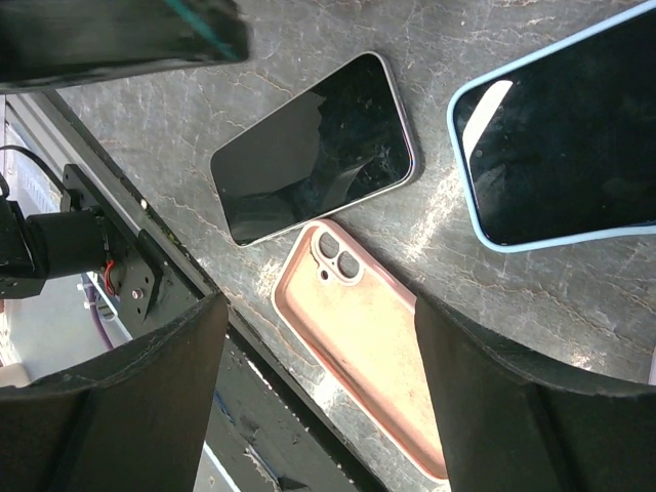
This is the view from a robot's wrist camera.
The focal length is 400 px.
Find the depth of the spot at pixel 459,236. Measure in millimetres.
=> around 194 millimetres
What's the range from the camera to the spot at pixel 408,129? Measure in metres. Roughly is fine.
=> around 0.20 metres
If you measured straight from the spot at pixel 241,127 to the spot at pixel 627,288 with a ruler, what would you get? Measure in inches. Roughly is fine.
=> around 9 inches
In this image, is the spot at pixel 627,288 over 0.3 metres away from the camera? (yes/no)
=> no
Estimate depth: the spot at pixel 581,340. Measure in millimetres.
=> around 169 millimetres
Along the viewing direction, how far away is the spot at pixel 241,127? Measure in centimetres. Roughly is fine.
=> around 28 centimetres
